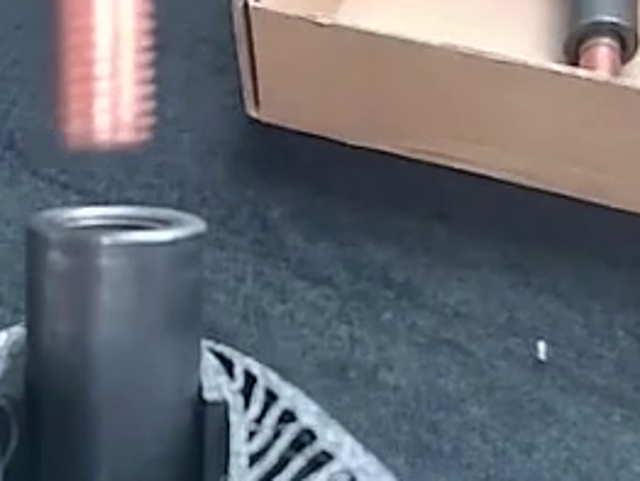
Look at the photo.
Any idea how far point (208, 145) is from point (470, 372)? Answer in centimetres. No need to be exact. Roughly 9cm in a straight line.
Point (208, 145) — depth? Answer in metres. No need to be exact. I'd estimate 0.29m.
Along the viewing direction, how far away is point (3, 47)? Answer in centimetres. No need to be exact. Estimated at 31cm.
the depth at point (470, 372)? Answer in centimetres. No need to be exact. Depth: 25cm.
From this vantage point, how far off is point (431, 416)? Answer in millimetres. Around 243mm.
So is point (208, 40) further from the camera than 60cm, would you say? No
